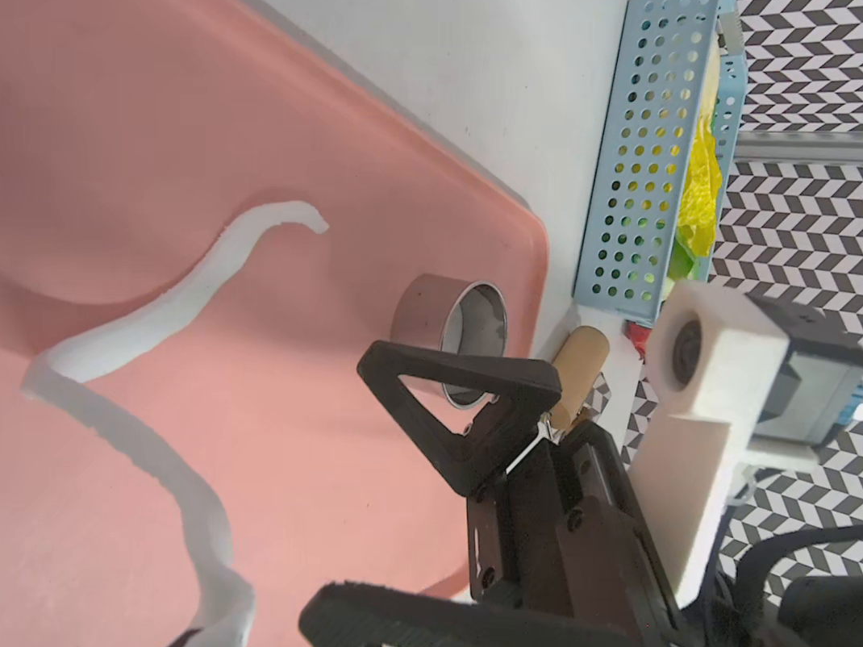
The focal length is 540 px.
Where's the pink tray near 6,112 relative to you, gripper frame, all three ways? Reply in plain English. Roughly 12.8 centimeters to the left, 6.7 centimeters up and 10.5 centimeters forward.
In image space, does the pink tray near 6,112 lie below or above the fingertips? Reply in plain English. The pink tray near 6,112 appears above the fingertips in the photo.
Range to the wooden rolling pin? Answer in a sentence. That's 51.0 centimeters.
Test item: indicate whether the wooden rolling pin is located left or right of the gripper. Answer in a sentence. Pretty sure it's right.
